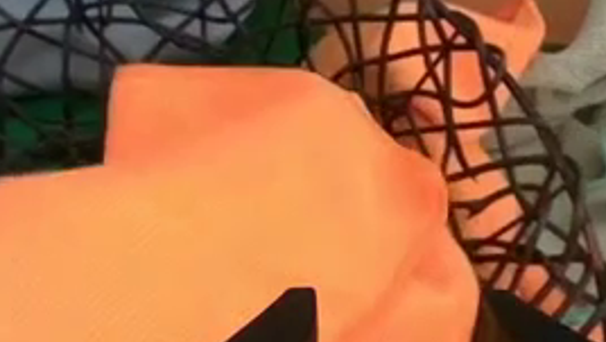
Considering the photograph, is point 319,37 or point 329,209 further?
point 319,37

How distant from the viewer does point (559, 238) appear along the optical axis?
0.27m

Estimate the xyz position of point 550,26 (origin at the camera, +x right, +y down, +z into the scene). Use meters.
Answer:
(0.140, -0.082, 0.416)

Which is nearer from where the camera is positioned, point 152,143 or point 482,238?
point 152,143

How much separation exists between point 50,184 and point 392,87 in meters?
0.17

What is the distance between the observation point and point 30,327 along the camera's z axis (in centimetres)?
17.6

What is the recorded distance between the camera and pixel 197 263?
18.7 cm

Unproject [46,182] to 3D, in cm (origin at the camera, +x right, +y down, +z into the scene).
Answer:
(-6.5, 0.3, 18.6)

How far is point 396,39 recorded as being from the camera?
12.32 inches

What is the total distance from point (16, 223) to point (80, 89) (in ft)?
0.54

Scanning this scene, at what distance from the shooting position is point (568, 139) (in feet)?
1.19

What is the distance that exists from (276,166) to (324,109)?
0.03m

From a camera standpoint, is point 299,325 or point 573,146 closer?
point 299,325

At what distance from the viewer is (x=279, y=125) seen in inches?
8.47

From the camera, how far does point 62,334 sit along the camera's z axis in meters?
0.18

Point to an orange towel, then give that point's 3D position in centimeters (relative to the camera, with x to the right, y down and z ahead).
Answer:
[170, 281], at (-3.3, 2.8, 18.4)

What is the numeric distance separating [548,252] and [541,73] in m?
0.10

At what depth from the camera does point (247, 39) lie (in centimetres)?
35.7
